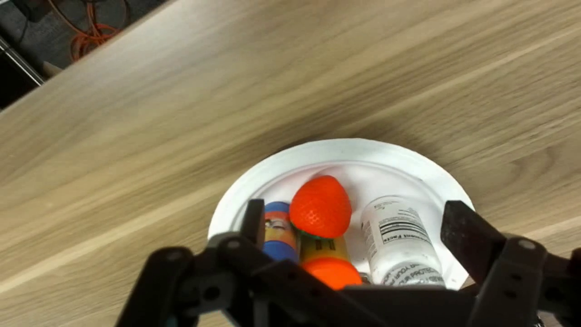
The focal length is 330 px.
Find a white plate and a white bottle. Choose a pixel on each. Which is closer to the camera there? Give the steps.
White plate: pixel (380, 169), depth ≈ 25.0 cm
White bottle: pixel (404, 262), depth ≈ 20.4 cm
Compare the depths: 20.4 < 25.0
Closer: white bottle
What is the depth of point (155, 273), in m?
0.098
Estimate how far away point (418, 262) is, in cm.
20.5
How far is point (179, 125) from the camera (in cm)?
24.3
